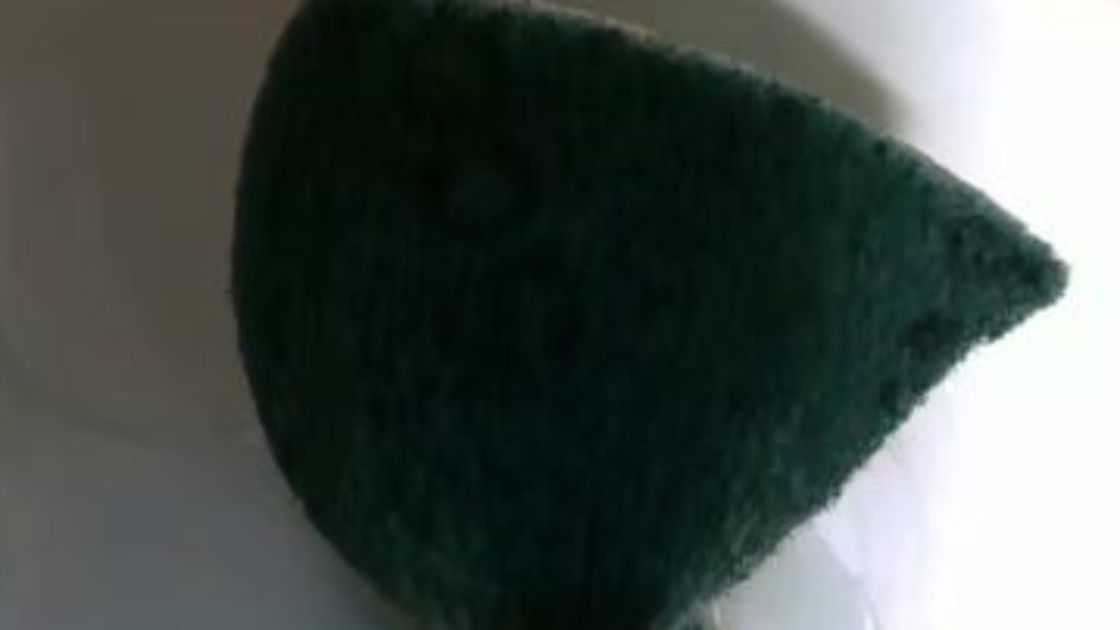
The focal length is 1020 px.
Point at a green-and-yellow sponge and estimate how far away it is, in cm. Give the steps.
Location: (591, 329)
Edges: (304, 3), (810, 516)
Size in the image = √((810 − 304)² + (516 − 3)²) = 721 px
Physical size ≈ 5.4 cm
Distance from the camera = focal length × physical size / size in the image = 1020 × 5.4 / 721 = 7.6 cm
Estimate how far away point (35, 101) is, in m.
0.094
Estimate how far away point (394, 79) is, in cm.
7.1
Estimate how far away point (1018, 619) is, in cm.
11.7
